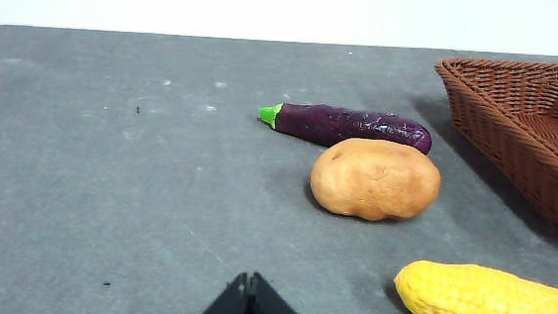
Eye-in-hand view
How much more forward travel do the fingers need to be level with the potato?
(1) 7.4 in (2) 14.6 in
-> 1
Forward distance along the tool axis, fingertips to the basket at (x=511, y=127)?
(1) 35.2 in (2) 10.0 in (3) 18.8 in (4) 65.9 in
-> 2
How far must the jaws travel forward to reach the level of the eggplant?
(1) 11.9 in (2) 22.4 in
-> 1
Determine how far the end effector tips are from the corn.
(1) 12.5 in (2) 3.4 in (3) 6.5 in
-> 3
